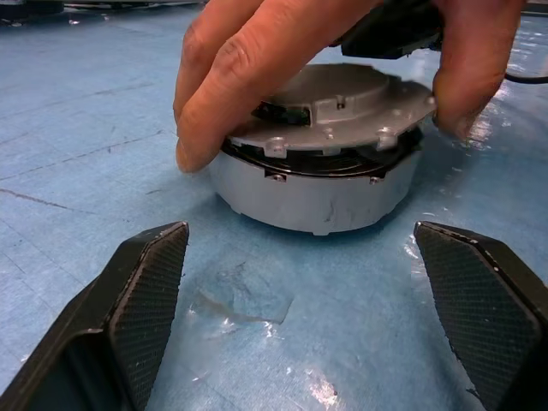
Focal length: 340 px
Estimate depth: the lid @ 338,106.
A: 3.1 centimetres
B: 12.1 centimetres
C: 6.2 centimetres
-> B: 12.1 centimetres
How far away from the viewer does the point at 113,44 sit?
A: 62.4 centimetres
B: 101.8 centimetres
C: 166.1 centimetres
D: 38.3 centimetres
-> D: 38.3 centimetres
Give the depth of the motor housing @ 312,197 relative to the camera.
A: 7.6 centimetres
B: 11.7 centimetres
-> B: 11.7 centimetres
the camera and the point at 134,341 more than 3 centimetres apart?
A: No
B: Yes
-> B: Yes
